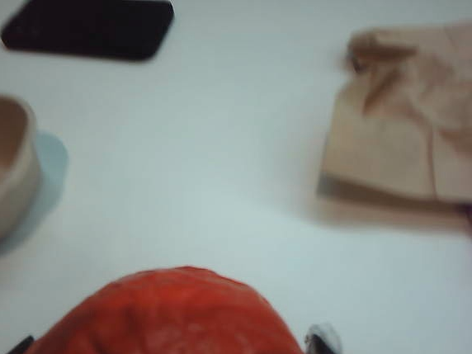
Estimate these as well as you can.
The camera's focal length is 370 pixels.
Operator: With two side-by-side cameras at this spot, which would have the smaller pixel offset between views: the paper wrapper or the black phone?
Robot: the black phone
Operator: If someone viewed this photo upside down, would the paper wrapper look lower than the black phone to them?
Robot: no
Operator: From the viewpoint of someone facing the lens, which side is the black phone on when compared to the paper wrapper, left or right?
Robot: right
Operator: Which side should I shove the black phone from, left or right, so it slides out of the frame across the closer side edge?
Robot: right
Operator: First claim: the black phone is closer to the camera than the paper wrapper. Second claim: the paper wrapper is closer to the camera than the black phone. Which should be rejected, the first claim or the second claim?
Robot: the first claim
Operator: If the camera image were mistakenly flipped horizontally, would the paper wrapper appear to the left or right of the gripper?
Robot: left
